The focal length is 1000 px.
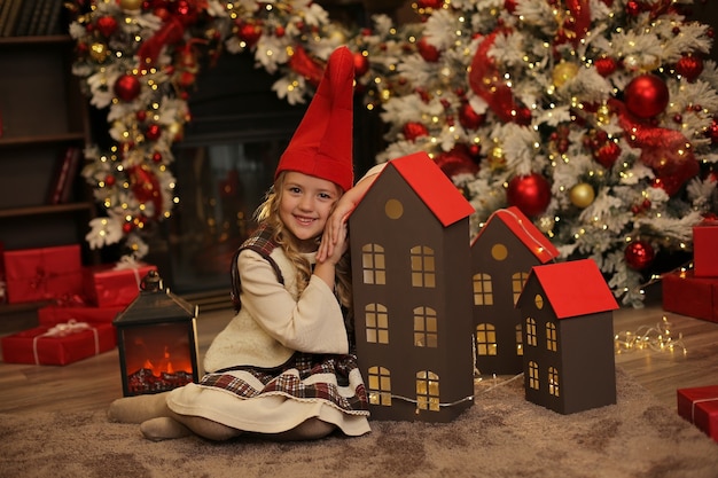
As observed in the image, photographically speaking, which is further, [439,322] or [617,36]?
[617,36]

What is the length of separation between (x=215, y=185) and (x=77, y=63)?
33.3 inches

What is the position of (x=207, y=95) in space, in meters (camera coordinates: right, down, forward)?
(-0.68, -0.64, 4.46)

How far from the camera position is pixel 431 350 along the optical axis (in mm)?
2383

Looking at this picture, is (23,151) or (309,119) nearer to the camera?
(309,119)

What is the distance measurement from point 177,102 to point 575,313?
238 cm

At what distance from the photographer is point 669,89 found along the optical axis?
148 inches

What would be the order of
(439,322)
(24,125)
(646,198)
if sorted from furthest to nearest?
1. (24,125)
2. (646,198)
3. (439,322)

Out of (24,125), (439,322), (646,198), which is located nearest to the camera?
(439,322)

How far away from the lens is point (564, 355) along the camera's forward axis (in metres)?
2.38

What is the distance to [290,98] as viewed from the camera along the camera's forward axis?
4.38 m

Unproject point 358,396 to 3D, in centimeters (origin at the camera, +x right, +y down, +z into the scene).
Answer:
(0, 38, 242)

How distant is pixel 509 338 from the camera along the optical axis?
2.79 meters

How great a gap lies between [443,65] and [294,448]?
7.41 ft

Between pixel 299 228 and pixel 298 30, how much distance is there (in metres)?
1.97

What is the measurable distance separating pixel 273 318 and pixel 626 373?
1.01 metres

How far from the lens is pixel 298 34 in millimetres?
4363

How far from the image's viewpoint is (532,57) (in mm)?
3881

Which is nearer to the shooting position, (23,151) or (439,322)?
(439,322)

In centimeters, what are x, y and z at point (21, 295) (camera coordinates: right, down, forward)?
(-146, 24, 433)

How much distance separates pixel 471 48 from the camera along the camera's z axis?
3955mm

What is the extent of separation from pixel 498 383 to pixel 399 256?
56 cm

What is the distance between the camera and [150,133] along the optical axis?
4125mm
